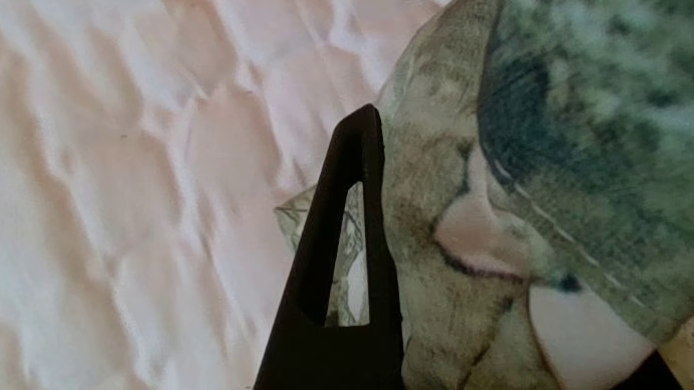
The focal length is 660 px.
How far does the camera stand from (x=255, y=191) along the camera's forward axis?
388 millimetres

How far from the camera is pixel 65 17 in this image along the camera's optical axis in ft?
1.282

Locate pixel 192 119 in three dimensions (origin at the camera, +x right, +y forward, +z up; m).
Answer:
(-0.092, 0.390, 0.046)

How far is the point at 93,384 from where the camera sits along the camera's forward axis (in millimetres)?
398

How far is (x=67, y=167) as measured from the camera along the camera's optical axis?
0.395m

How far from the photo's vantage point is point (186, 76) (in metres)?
0.389

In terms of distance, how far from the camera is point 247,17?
1.261ft

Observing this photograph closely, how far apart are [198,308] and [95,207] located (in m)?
0.087

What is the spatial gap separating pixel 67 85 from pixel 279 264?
16.7 cm

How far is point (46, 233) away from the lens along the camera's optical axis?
39.6 centimetres

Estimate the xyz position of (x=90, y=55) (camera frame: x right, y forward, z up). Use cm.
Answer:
(-15.5, 39.1, 8.4)

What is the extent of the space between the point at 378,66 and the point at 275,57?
62 millimetres

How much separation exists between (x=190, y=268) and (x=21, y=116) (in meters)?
0.138

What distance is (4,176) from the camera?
1.301 ft

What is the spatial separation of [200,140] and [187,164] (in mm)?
16

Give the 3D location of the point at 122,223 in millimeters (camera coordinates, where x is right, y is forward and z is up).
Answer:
(-135, 394, -17)

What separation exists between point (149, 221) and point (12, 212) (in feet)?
0.275

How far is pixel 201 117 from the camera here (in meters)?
0.389
